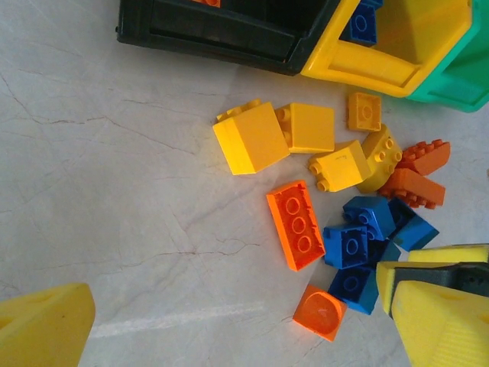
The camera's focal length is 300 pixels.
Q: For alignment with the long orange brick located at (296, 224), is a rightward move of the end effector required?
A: yes
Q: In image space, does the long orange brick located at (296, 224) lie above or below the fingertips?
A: The long orange brick located at (296, 224) appears above the fingertips in the photo.
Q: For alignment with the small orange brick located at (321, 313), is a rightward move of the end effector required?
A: yes
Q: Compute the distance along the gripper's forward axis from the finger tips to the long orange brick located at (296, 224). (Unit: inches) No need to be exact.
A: It's 5 inches.
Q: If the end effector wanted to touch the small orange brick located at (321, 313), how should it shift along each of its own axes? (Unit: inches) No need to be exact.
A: Move 3 inches to the right, 5 inches down and 4 inches forward.
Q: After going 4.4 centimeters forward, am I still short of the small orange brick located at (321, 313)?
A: yes
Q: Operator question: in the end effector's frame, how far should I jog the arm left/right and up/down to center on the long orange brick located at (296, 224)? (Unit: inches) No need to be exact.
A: Aligning the claw with the long orange brick located at (296, 224) in the end effector's frame takes 2 inches to the right and 2 inches down.
